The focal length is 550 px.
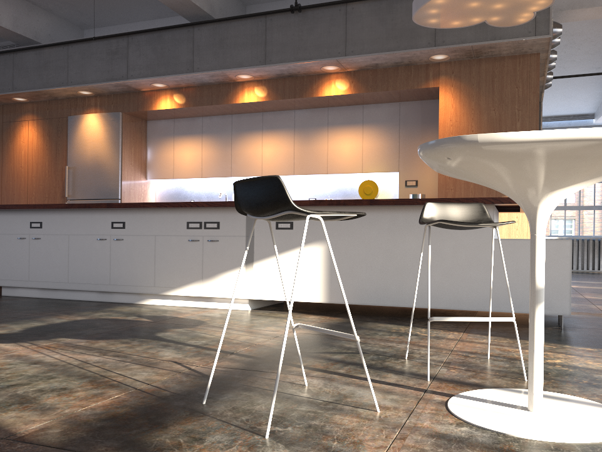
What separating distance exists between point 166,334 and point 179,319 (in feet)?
2.34

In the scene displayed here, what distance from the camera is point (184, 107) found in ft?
25.2

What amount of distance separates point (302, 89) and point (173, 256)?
2.99 metres

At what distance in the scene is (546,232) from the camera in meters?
14.4

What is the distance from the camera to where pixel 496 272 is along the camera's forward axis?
4122mm

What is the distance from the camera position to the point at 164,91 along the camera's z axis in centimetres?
783

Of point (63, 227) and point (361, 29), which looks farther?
point (361, 29)

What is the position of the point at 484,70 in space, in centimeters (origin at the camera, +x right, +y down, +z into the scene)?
(206, -174, 623)

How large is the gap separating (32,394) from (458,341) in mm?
2385

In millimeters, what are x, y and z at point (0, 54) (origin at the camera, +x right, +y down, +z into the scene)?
(-4362, -2483, 8304)

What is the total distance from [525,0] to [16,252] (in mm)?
5452

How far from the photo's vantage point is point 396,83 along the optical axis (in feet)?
21.7

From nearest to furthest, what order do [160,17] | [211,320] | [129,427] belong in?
[129,427] → [211,320] → [160,17]

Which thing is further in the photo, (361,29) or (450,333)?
(361,29)

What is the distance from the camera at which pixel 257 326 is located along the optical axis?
156 inches

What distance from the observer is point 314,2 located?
7636 millimetres

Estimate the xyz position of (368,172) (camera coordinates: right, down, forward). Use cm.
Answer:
(88, -70, 726)

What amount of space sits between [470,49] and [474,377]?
445 cm

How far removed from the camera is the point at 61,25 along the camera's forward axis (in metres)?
8.66

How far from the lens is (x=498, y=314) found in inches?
190

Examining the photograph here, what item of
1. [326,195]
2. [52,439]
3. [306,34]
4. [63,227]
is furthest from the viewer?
[326,195]

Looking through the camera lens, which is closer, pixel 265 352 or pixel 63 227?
pixel 265 352

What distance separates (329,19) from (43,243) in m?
3.96
